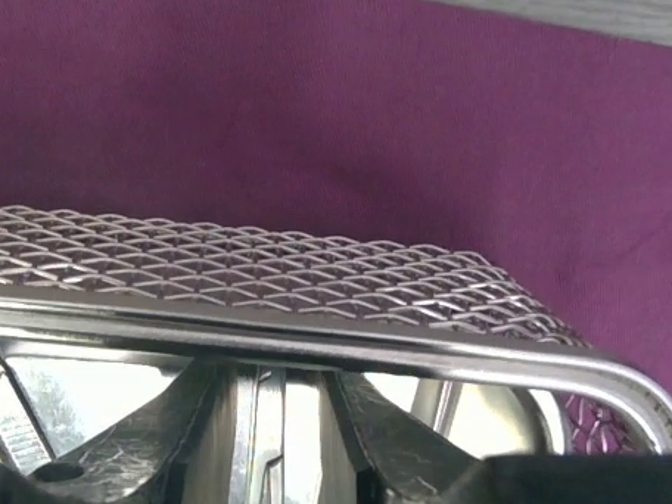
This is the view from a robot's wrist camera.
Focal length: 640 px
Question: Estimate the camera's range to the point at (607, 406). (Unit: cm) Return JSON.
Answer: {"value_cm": 9}

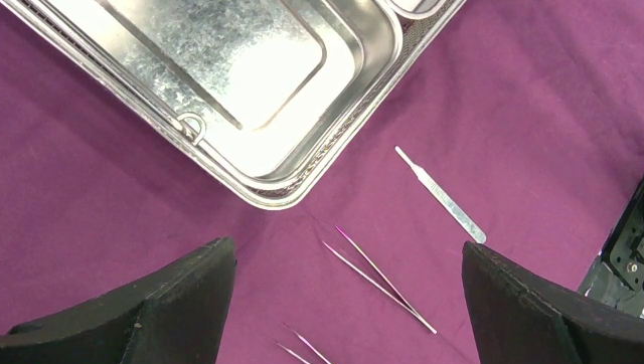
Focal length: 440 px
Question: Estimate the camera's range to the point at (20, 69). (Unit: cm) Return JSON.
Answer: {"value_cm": 27}

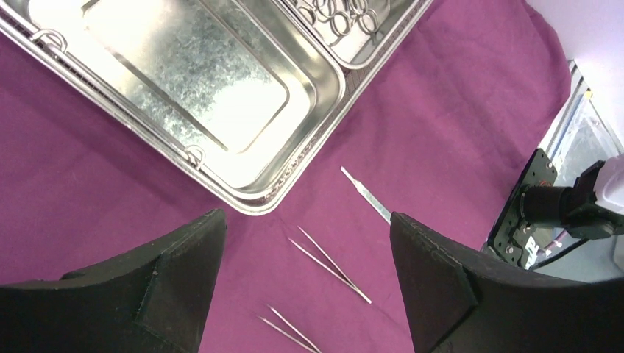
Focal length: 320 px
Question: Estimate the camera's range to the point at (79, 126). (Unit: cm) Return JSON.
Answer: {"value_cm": 26}

